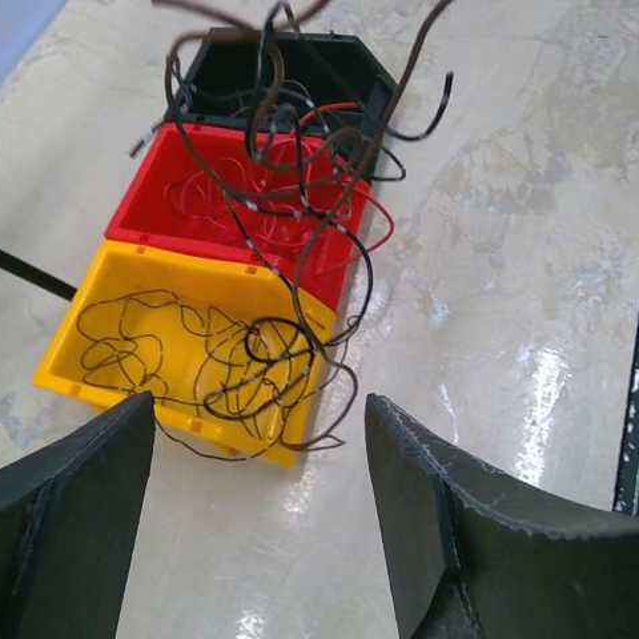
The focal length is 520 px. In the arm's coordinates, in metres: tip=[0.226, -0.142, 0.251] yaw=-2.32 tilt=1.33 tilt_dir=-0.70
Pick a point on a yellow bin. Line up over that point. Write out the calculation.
Yellow bin: at (159, 320)
Going straight down, the gripper lands at: (335, 518)
Gap right in the picture ≈ -0.140 m
Gap up in the picture ≈ 0.159 m
Picture right, in the arm's axes = (cos(yaw), sin(yaw)) = (cos(-2.32), sin(-2.32)) = (-0.681, -0.732)
Picture up, in the arm's axes = (-sin(yaw), cos(yaw)) = (0.732, -0.681)
Move = gap right × picture right + gap up × picture up = -0.140 × (-0.681, -0.732) + 0.159 × (0.732, -0.681) = (0.212, -0.006) m
Target = tip + move = (0.226, -0.142) + (0.212, -0.006) = (0.438, -0.148) m
Length of the move = √(0.212² + (-0.006)²) = 0.212 m
Lined up already (within 0.02 m)? 0.212 ≥ 0.02, so no
